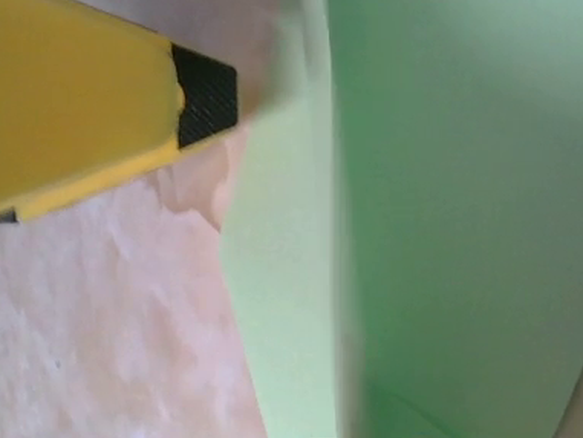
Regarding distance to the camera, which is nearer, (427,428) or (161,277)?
(427,428)

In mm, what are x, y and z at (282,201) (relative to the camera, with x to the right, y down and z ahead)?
(-2, -4, 149)

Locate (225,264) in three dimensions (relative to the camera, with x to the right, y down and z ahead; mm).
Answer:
(-17, 12, 168)

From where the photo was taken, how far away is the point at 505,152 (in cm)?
10.2

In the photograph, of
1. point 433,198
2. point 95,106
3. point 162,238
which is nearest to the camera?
point 95,106

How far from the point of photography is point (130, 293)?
0.21 m

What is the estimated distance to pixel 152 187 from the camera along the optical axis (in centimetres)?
19.8

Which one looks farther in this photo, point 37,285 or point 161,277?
point 37,285

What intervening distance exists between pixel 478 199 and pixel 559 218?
16 mm

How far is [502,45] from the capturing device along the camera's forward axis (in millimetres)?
102

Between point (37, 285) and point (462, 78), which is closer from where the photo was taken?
point (462, 78)

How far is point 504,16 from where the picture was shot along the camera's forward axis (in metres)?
0.10

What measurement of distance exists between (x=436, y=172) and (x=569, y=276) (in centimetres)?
3.2

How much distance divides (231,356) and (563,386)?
0.10 m

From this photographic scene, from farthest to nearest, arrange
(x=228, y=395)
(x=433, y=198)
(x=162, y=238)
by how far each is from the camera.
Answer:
(x=162, y=238), (x=228, y=395), (x=433, y=198)

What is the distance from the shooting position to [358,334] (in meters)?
0.13

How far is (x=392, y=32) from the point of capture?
0.12 meters

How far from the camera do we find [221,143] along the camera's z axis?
16.8 cm

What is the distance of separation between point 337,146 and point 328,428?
0.211ft

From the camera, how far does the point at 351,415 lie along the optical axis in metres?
0.13

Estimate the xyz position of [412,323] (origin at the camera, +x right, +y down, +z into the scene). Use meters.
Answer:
(0.024, 0.021, 0.117)

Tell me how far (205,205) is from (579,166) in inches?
4.26
